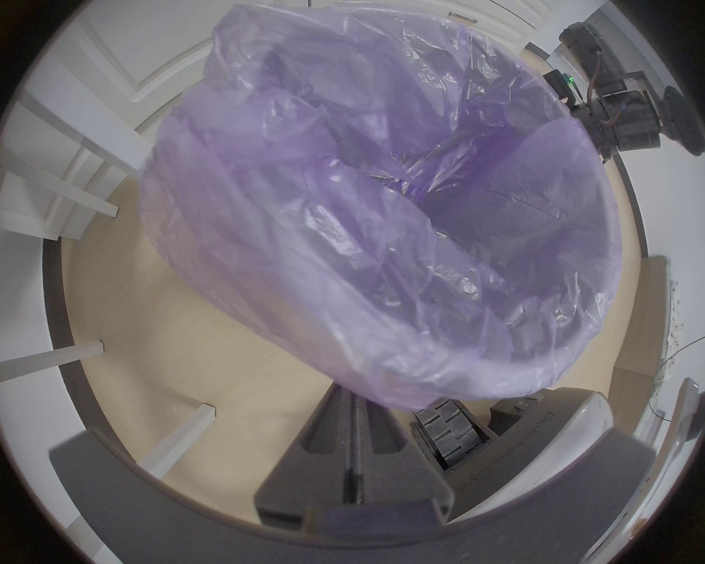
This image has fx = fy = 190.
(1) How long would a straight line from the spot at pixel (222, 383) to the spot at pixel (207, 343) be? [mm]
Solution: 72 millimeters or so.
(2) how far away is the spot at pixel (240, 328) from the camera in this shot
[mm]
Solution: 263 millimeters or so.
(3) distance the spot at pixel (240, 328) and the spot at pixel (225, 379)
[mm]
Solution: It comes to 97 millimeters.
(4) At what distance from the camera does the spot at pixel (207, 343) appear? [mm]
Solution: Depth: 257 millimeters.
